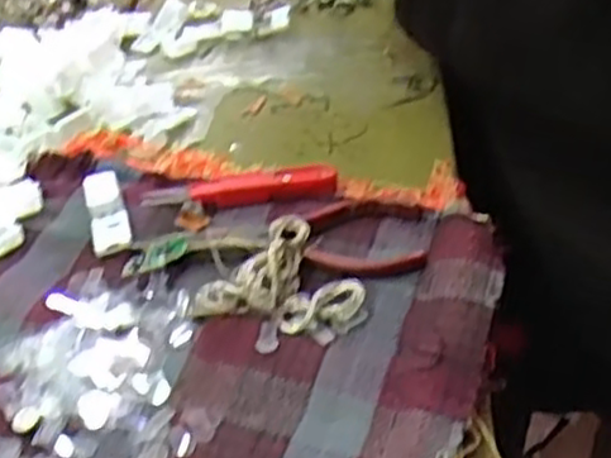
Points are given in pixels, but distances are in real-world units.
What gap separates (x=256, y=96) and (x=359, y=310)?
25.3 centimetres

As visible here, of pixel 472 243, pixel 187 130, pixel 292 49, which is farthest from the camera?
pixel 292 49

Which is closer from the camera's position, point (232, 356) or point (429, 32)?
point (232, 356)

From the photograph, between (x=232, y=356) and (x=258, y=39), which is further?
(x=258, y=39)

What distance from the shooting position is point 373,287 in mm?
431

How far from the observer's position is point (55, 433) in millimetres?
382

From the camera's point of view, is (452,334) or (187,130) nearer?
(452,334)

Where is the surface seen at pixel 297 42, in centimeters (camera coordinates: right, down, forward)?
(-0.6, -14.7, 69.1)

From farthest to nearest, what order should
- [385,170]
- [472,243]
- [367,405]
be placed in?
1. [385,170]
2. [472,243]
3. [367,405]

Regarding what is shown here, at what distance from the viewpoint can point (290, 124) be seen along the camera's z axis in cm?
59.6

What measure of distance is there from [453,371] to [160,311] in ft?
0.485

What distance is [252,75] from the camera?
654mm

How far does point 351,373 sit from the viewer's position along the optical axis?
0.395 meters

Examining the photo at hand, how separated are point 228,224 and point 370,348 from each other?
11.4cm

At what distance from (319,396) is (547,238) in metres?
0.282

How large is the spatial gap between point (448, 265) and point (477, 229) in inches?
1.21

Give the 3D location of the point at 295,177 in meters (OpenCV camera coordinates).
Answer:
(-0.006, -0.029, 0.500)

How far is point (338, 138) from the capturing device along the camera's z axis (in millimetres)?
571

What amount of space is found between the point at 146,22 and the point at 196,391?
413mm

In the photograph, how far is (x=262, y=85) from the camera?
640 mm

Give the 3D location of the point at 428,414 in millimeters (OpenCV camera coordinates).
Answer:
(52, 78, 371)

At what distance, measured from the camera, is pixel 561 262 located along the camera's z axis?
2.028 feet

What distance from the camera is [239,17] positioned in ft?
2.297
